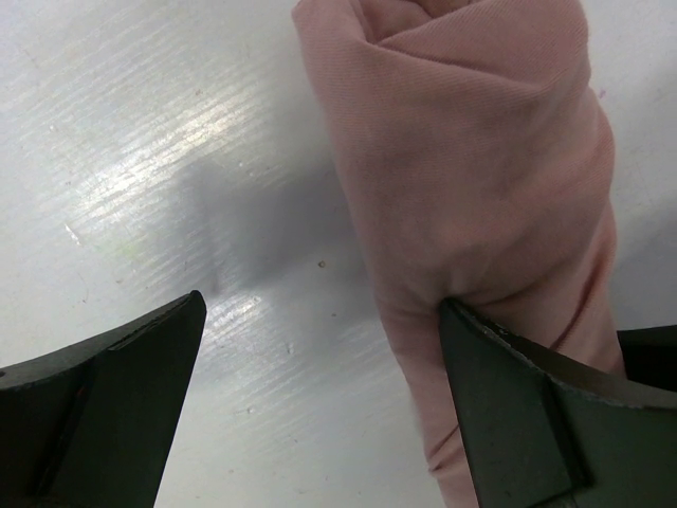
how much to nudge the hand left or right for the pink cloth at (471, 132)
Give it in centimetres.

right: 4

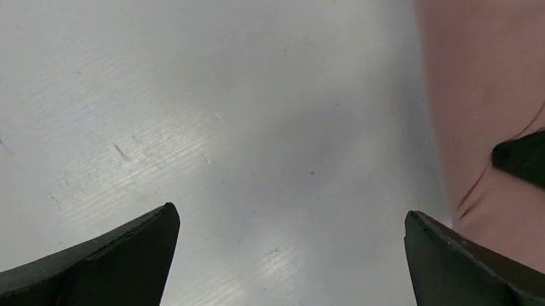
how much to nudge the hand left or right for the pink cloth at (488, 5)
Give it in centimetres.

right: 10

